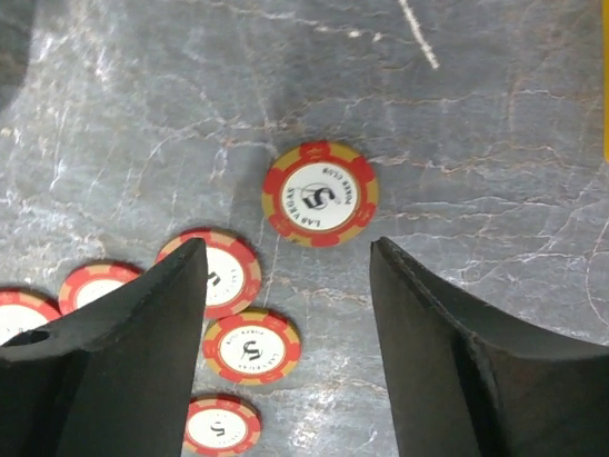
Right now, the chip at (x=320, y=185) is 26 millimeters from the gripper tips.
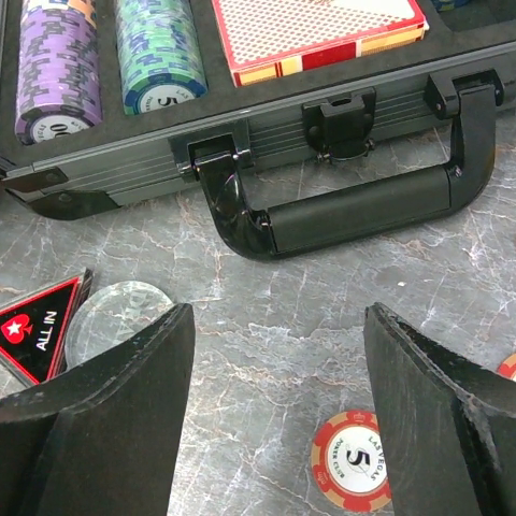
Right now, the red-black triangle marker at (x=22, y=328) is 155 millimeters from the gripper tips.
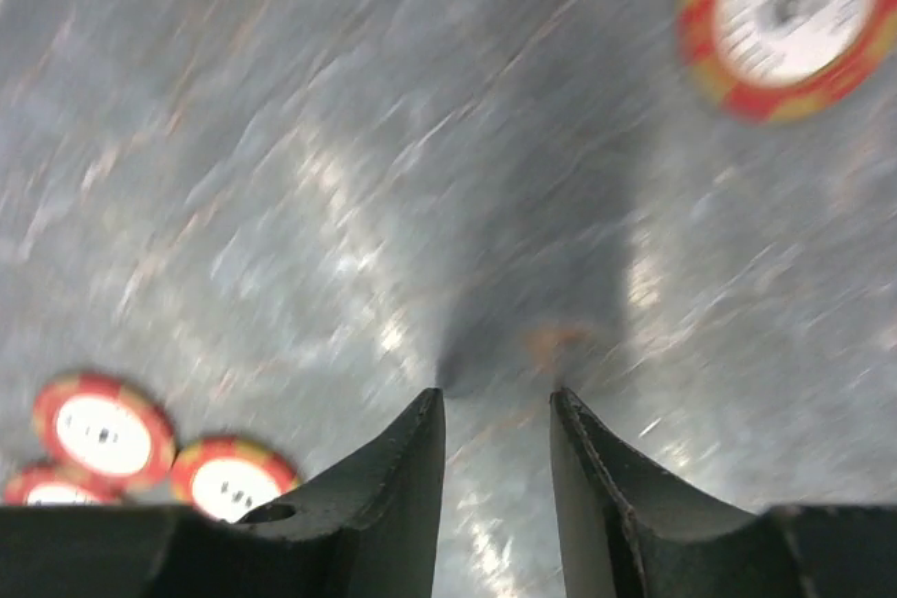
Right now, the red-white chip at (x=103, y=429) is 113 millimeters from the gripper tips.
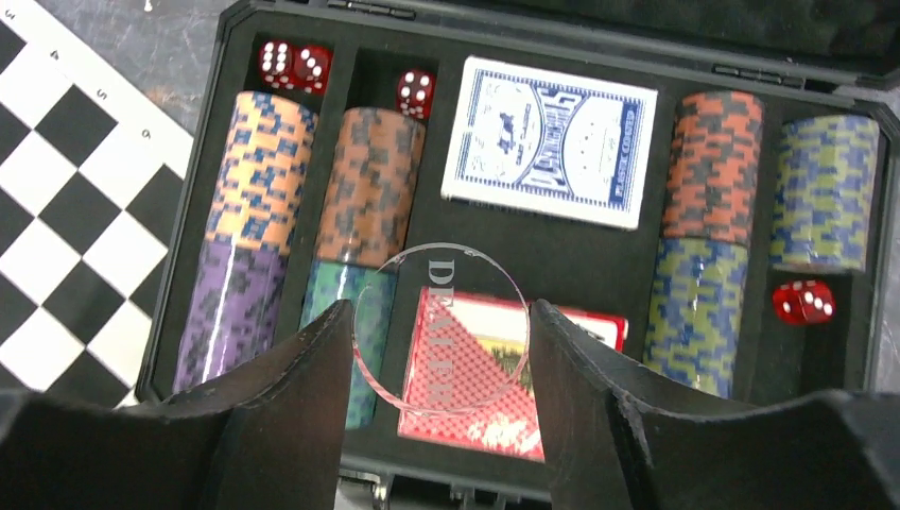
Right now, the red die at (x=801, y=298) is 186 millimeters from the gripper tips.
